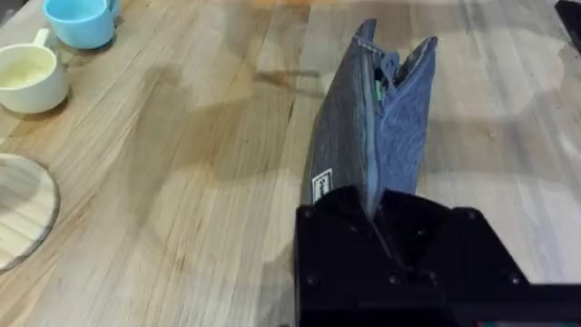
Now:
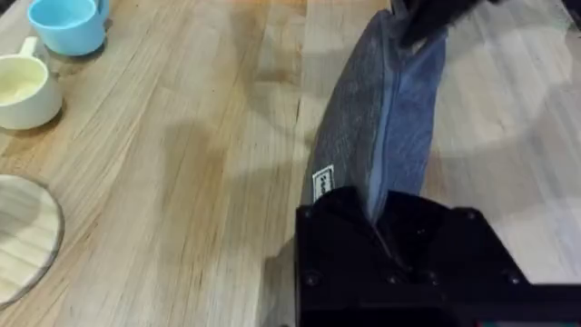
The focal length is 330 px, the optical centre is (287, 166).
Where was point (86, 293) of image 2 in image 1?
[74, 267]
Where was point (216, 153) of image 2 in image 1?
[209, 146]
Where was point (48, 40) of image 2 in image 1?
[60, 33]
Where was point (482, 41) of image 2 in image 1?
[479, 55]
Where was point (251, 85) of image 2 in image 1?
[249, 86]
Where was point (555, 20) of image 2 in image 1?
[553, 39]
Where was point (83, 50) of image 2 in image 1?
[92, 44]
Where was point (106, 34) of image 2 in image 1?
[115, 31]
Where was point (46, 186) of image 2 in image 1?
[47, 167]
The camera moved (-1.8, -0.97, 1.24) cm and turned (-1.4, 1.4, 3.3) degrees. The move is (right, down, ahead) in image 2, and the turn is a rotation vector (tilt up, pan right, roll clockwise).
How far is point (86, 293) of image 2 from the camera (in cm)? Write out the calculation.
Match in image 1: (74, 267)
Lens distortion: small
With the camera's turn undone = (74, 267) rotated by (1.4, -1.4, -3.3) degrees = (70, 272)
Shift in y = 272 − 293 = -21 px
Pixels from centre = 272 − 166 = 106 px
Depth = (focal length × move down − pixels from centre × move ahead) / shift = (330 × (-0.97) − 106 × 1.24) / (-21) = (-320.1 − 131.44) / (-21) = -451.54 / (-21) = 21.5 cm
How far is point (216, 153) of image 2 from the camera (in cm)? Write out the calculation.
Match in image 1: (209, 146)
Lens distortion: small
With the camera's turn undone = (209, 146) rotated by (1.4, -1.4, -3.3) degrees = (199, 143)
Shift in x = 199 − 216 = -17 px
Pixels from centre = 199 − 287 = -88 px
Depth = (focal length × move right − pixels from centre × move ahead) / shift = (330 × (-1.8) − (-88) × 1.24) / (-17) = (-594 − (-109.12)) / (-17) = -484.88 / (-17) = 28.5 cm
